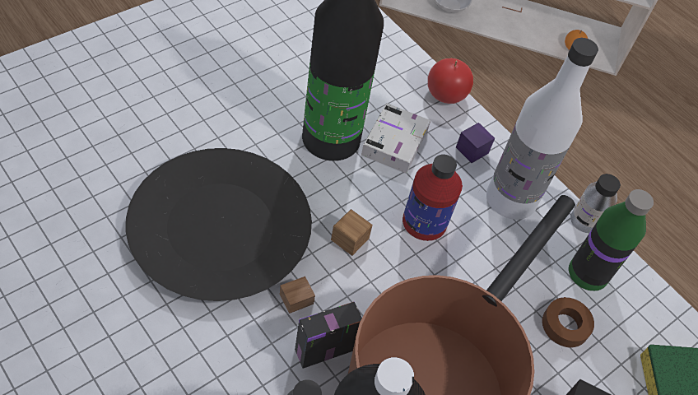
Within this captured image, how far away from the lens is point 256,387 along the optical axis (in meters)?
0.94

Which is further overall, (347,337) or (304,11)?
(304,11)

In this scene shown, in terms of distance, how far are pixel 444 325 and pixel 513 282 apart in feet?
0.40

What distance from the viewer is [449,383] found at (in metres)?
0.97

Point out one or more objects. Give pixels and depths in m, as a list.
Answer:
- plate (218, 224): 1.063 m

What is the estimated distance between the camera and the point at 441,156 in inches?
39.70

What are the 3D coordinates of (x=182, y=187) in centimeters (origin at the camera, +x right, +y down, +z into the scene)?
(-22.9, -1.4, 108.7)

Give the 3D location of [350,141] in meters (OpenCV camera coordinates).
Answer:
(0.002, -0.081, 1.128)

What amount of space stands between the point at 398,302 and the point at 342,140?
0.28m

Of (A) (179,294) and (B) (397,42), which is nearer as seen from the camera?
(A) (179,294)

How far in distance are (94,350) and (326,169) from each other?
0.40 meters

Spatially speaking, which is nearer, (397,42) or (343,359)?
(343,359)

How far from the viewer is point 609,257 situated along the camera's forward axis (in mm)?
1007

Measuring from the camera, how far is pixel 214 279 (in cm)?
100.8

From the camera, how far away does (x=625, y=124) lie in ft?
6.98

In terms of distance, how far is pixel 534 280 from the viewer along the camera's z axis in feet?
3.52

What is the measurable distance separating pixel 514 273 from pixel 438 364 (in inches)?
6.01

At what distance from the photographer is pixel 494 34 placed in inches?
89.30
